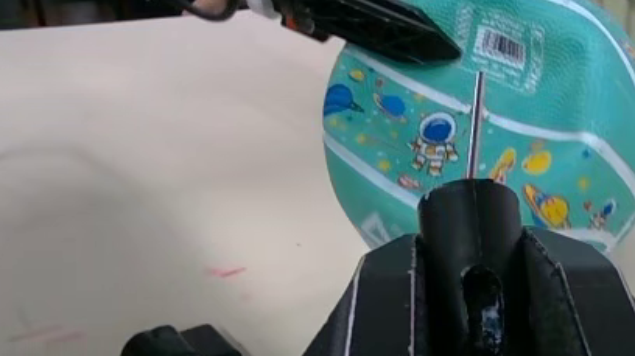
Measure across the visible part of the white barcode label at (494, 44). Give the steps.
Real size ≈ 2.4 cm
Edge pixels: (478, 39), (525, 55)
Size in pixels = √((525 − 478)² + (55 − 39)²) = 50 px
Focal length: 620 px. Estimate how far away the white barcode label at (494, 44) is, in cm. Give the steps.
Depth = focal length × real size / size in pixels = 620 × 2.4 / 50 = 29.8 cm
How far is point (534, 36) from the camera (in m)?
0.279
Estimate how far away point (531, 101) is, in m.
0.277
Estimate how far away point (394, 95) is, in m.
0.307
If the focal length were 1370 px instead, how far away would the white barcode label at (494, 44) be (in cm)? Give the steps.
Depth = focal length × real size / size in pixels = 1370 × 2.4 / 50 = 65.8 cm
